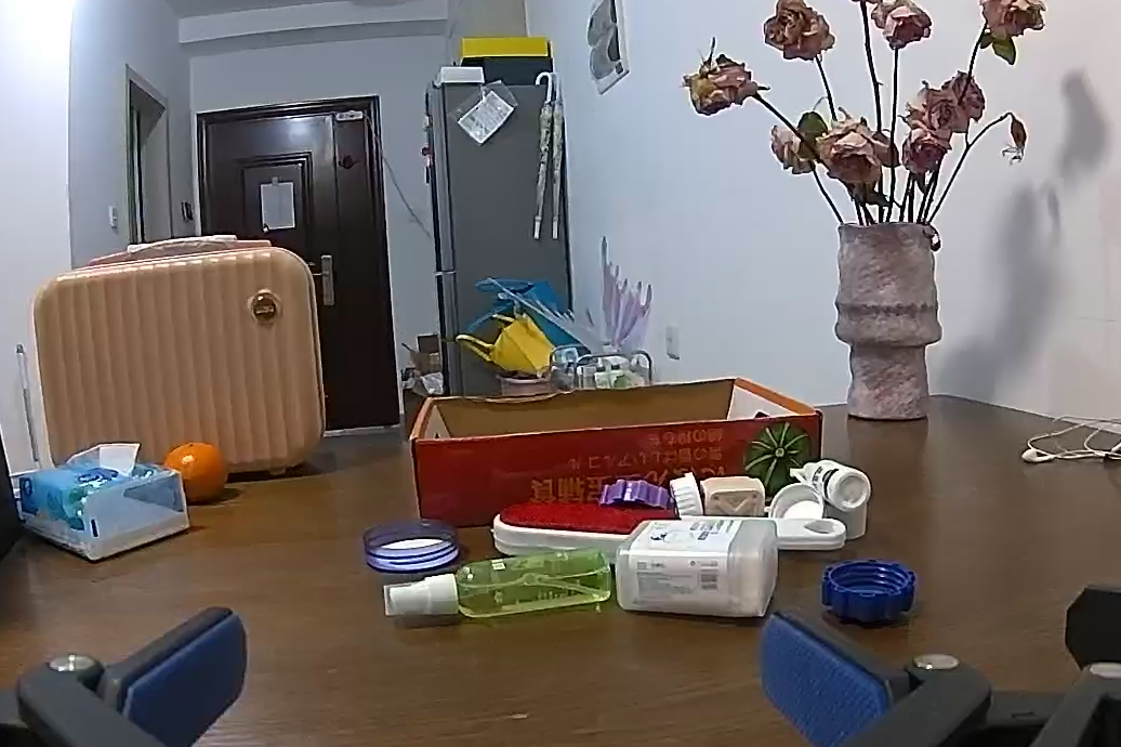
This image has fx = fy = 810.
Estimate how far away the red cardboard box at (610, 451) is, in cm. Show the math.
True size ≈ 32.9 cm
Opposite edges: (413, 464), (820, 439)
Size in the image = √((820 − 413)² + (464 − 439)²) = 408 px
Distance from the camera = focal length × true size ÷ size in the image = 810 × 32.9 ÷ 408 = 65.3 cm
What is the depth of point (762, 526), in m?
0.445
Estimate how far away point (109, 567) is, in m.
0.559
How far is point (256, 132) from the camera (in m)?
4.829
